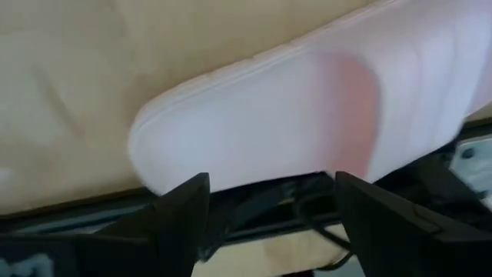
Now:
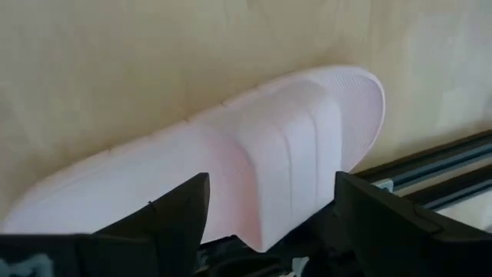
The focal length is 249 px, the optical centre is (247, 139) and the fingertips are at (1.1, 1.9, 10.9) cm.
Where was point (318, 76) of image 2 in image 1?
out of view
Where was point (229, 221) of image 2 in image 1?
[326, 154]
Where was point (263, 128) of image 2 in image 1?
[392, 46]
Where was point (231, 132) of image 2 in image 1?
[352, 50]
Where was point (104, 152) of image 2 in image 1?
[205, 76]
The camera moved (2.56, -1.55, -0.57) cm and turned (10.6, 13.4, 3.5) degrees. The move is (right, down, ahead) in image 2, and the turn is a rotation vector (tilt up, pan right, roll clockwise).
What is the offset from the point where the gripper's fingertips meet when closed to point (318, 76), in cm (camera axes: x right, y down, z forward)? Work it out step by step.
In image 1: out of view, so can't triangulate
Depth ≈ 15.9 cm
Right of the camera = (x − centre x) × depth ÷ focal length = (318 − 247) × 15.9 ÷ 249 = 4.5 cm
Down from the camera = (y − centre y) × depth ÷ focal length = (76 − 139) × 15.9 ÷ 249 = -4.0 cm
From the fingertips = (right, down, depth) − fingertips = (4.5, -4.0, 15.9) − (1.1, 1.9, 10.9) = (3.4, -5.9, 5.0) cm
If I closed now, would that point be between the fingertips? no
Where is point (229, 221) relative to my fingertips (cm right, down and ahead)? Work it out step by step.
In image 1: (326, 154)
Lens distortion: small
With the camera's turn undone = (326, 154) rotated by (-10.6, -13.4, -3.5) degrees = (269, 197)
Parallax in x = 269 − 229 = 40 px
Pixels from centre = 269 − 247 = 22 px
Depth = (focal length × move right − pixels from centre × move ahead) ÷ parallax = (249 × 2.56 − 22 × (-0.57)) ÷ 40 = (637.44 − (-12.54)) ÷ 40 = 649.98 ÷ 40 = 16.2 cm
Right of the camera = (x − centre x) × depth ÷ focal length = (229 − 247) × 16.2 ÷ 249 = -1.2 cm
Down from the camera = (y − centre y) × depth ÷ focal length = (221 − 139) × 16.2 ÷ 249 = 5.3 cm
From the fingertips = (right, down, depth) − fingertips = (-1.2, 5.3, 16.2) − (1.1, 1.9, 10.9) = (-2.3, 3.4, 5.3) cm
If I closed now, would that point be between the fingertips? no
